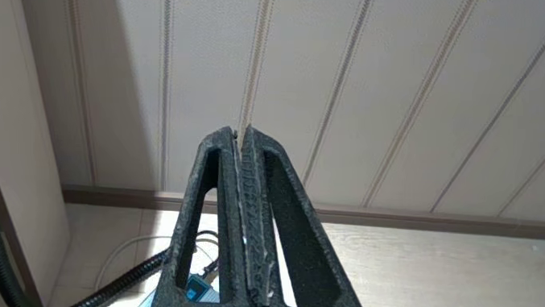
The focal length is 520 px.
Compare point (447, 83) with point (389, 229): which one is closer to the camera?

point (447, 83)

Compute the depth of point (25, 242) in camera coordinates.

about 644 mm

Point (61, 1) vs point (326, 153), which is nearer the lens?

point (61, 1)

From where this photo was taken, how far away is point (475, 3)?

about 634 mm

Compute the depth of point (2, 75) in camera coordinates.

about 529 mm

